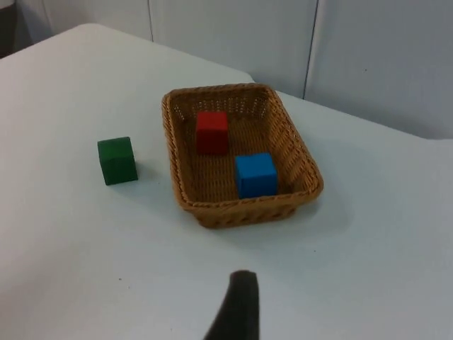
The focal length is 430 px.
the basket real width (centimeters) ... 19.4
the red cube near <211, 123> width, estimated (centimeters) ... 4.8
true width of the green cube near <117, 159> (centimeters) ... 4.8
